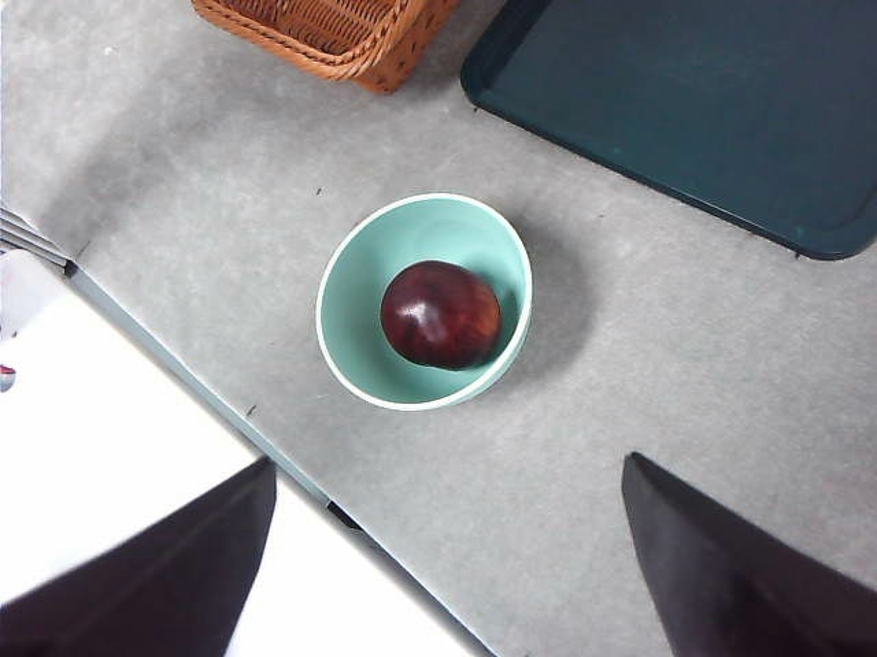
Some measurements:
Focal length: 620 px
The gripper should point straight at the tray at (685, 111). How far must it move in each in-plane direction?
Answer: Just 13.6 cm to the right and 5.8 cm up.
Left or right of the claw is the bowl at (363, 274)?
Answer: Left, that's it.
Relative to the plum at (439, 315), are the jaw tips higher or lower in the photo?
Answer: The jaw tips are lower in the photo.
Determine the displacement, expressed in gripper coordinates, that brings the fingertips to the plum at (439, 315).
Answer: The TCP reaches the plum at (439, 315) after a tool-frame translation of 0.6 cm to the left, 3.6 cm down and 19.0 cm forward.
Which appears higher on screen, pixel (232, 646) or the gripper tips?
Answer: In the image, the gripper tips appear higher than pixel (232, 646).
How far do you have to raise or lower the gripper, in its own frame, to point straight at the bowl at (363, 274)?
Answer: For the arm to point straight at the bowl at (363, 274), its up/down shift in the gripper's frame is 2.9 cm down.
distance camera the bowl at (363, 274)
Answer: Roughly 35.7 cm from the viewpoint.
